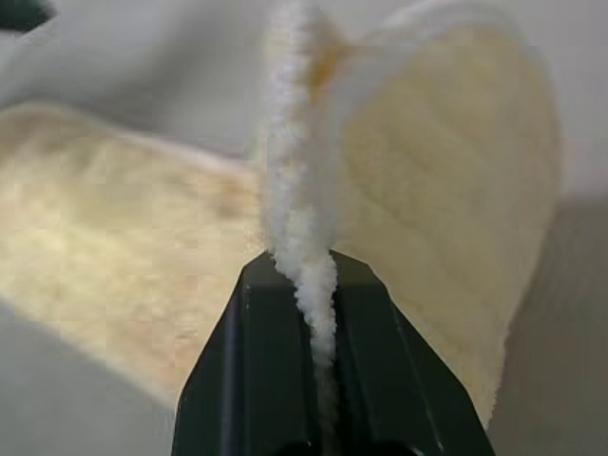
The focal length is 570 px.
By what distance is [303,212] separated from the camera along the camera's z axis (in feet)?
0.268

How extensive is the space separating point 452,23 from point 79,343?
211 millimetres

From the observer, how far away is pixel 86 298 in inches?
10.12

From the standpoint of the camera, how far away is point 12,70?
1.244 feet

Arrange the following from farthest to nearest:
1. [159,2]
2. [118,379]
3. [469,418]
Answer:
1. [159,2]
2. [118,379]
3. [469,418]

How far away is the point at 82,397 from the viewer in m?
0.244

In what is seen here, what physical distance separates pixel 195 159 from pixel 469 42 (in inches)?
6.46

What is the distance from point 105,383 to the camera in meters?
0.243

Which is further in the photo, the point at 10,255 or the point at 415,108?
the point at 10,255

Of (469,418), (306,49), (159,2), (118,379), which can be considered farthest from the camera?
(159,2)

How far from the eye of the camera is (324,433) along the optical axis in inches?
2.63

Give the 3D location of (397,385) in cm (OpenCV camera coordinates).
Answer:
(1.0, 1.7, 6.5)

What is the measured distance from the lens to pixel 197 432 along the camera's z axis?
6.1 centimetres

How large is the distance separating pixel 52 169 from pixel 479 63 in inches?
9.75

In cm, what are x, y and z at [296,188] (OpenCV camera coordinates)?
(-0.1, -0.6, 8.4)

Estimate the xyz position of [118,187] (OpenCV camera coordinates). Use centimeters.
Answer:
(-9.4, -2.1, 27.8)

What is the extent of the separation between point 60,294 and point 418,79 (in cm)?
21.2

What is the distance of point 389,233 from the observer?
109 mm

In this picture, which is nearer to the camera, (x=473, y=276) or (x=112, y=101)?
(x=473, y=276)

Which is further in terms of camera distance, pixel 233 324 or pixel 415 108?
pixel 415 108

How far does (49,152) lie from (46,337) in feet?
0.360

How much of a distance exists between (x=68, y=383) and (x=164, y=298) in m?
0.064

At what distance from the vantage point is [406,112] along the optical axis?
118 millimetres
